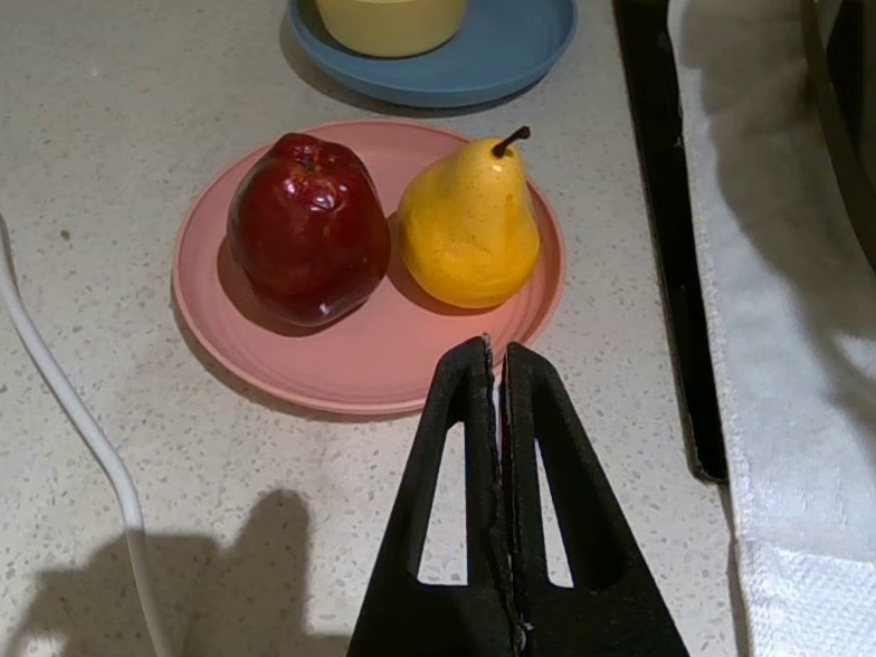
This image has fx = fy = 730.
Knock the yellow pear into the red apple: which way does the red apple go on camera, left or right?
Left
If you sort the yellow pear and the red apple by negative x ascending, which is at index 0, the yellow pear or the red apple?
The yellow pear
